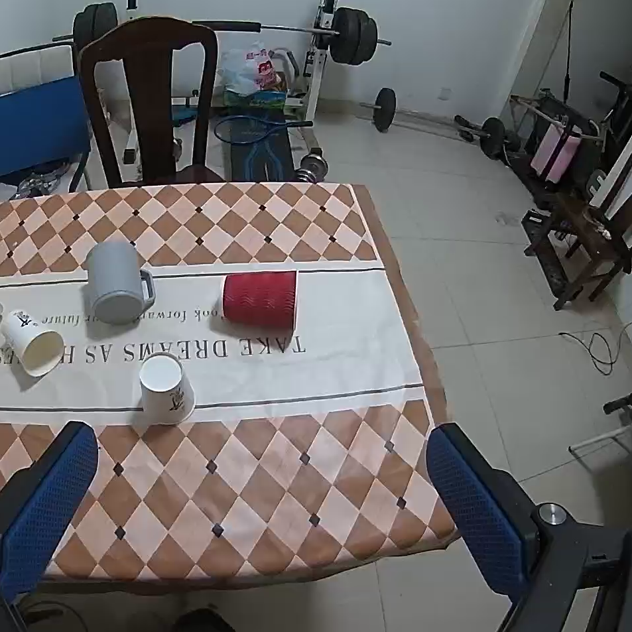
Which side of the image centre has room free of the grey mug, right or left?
Right.
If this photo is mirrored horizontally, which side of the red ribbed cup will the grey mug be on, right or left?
Right.
